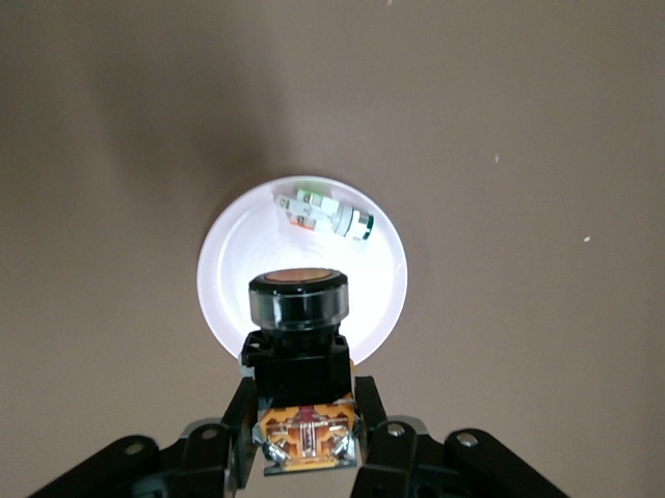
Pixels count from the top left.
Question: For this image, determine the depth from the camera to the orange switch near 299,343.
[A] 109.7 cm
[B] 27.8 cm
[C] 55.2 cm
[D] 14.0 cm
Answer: D

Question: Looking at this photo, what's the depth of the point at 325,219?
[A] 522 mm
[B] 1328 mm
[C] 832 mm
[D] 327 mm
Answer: D

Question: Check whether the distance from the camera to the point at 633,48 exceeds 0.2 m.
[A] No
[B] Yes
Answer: B

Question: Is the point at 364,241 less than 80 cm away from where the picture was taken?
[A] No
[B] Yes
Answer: B

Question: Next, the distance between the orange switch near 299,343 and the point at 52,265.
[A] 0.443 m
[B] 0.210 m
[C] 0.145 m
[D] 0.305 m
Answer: D

